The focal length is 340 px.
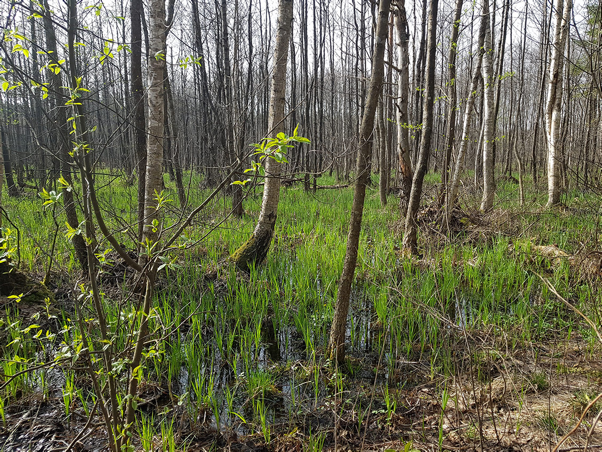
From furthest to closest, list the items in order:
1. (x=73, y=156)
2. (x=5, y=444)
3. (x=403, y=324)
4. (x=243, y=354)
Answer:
(x=403, y=324) → (x=243, y=354) → (x=5, y=444) → (x=73, y=156)

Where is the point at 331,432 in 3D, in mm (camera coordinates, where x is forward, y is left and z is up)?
(2211, -199, -1351)

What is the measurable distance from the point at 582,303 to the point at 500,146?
92.2 feet

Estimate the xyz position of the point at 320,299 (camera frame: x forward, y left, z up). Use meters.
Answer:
(3.89, -0.23, -0.84)

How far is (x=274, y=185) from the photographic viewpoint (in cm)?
455

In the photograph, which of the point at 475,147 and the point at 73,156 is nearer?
the point at 73,156

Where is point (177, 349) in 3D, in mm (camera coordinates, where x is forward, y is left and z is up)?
(2852, 1045, -1040)

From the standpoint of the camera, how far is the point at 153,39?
12.6 ft

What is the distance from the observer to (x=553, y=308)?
3654 millimetres

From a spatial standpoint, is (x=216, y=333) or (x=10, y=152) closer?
(x=216, y=333)

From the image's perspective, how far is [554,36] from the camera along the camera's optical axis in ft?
26.7

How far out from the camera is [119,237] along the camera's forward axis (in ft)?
17.2

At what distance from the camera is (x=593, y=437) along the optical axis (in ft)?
6.13

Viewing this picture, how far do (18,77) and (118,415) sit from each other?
170cm

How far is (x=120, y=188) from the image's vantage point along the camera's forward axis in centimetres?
1223

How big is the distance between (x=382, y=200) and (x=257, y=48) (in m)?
10.8

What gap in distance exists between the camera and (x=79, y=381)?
104 inches

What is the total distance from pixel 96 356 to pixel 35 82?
1.82 m

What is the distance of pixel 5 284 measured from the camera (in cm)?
351

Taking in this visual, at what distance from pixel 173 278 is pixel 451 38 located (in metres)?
6.06

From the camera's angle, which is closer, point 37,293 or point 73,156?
point 73,156

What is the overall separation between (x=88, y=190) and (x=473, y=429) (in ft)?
8.23

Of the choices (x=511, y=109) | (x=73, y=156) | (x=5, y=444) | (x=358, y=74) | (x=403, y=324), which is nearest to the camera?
(x=73, y=156)
